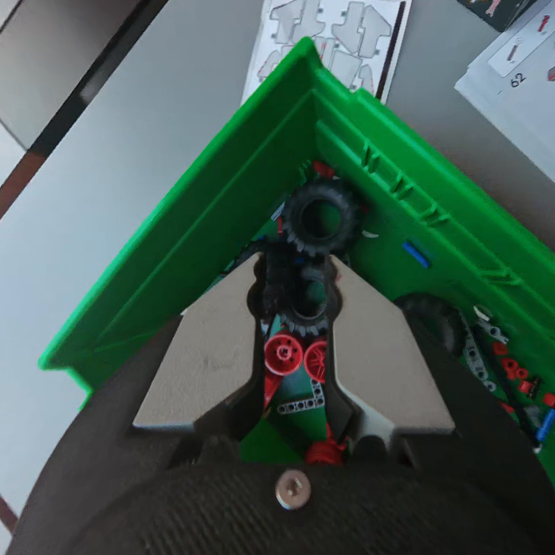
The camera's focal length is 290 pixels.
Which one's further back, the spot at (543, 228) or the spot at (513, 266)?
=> spot at (543, 228)
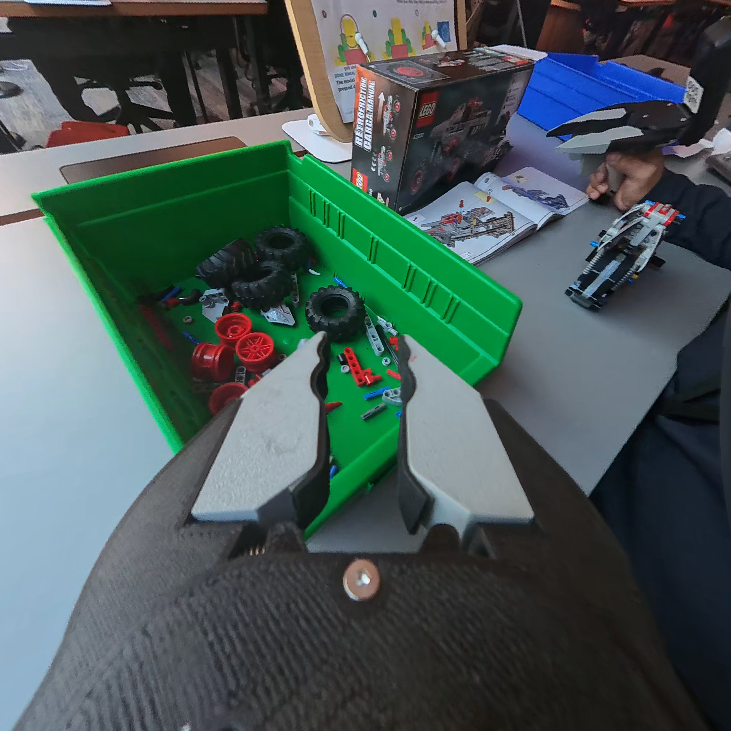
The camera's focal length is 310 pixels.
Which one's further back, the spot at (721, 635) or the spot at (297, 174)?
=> spot at (297, 174)
